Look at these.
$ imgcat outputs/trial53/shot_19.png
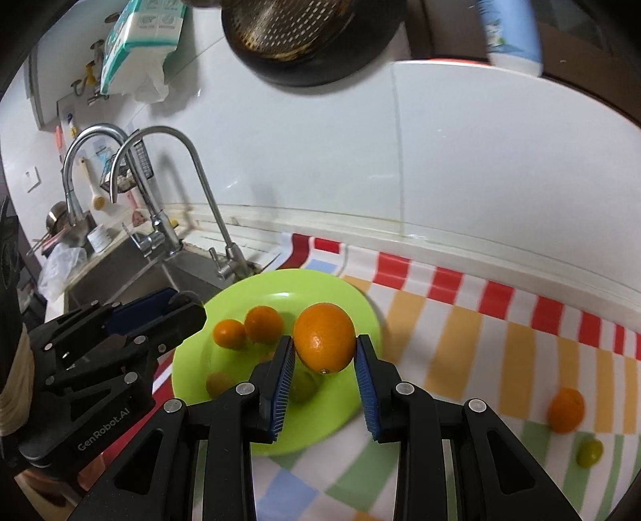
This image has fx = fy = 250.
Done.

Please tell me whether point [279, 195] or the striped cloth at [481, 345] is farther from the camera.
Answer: Point [279, 195]
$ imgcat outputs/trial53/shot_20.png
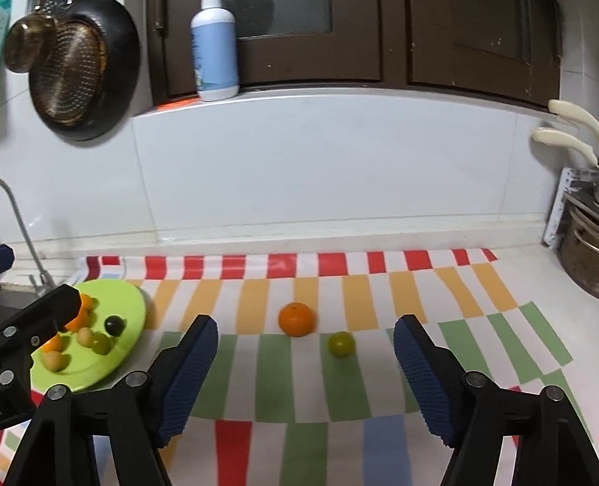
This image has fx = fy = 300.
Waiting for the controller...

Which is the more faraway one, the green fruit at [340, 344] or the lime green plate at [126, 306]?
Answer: The lime green plate
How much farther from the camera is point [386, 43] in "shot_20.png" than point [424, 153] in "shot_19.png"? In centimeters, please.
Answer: 15.8 cm
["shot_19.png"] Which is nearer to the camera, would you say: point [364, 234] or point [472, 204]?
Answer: Point [472, 204]
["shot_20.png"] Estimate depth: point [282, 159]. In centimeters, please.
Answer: 40.4 cm
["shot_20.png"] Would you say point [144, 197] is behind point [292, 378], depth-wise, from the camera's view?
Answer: Yes
